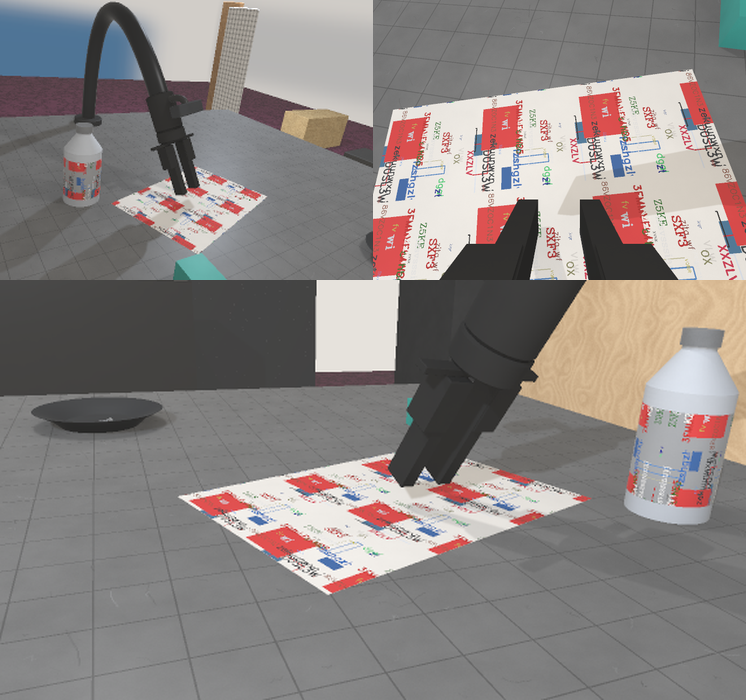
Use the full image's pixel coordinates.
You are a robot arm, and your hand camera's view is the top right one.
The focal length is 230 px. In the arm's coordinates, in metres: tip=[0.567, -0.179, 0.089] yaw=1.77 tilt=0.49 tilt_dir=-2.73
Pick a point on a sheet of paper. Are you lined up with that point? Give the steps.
Sheet of paper: at (559, 163)
Going straight down, the gripper lands at: (561, 217)
Gap right in the image ≈ -0.002 m
Gap up in the image ≈ 0.043 m
Image right, in the arm's axes = (cos(yaw), sin(yaw)) = (cos(1.77), sin(1.77)) = (-0.198, 0.980)
Image up, in the arm's axes = (-sin(yaw), cos(yaw)) = (-0.980, -0.198)
Move = gap right × image right + gap up × image up = -0.002 × (-0.198, 0.980) + 0.043 × (-0.980, -0.198) = (-0.042, -0.010) m
Target = tip + move = (0.567, -0.179) + (-0.042, -0.010) = (0.525, -0.189) m
Distance to move = √((-0.042)² + (-0.010)²) = 0.043 m
Lined up (within 0.02 m)? 0.043 ≥ 0.02, so no
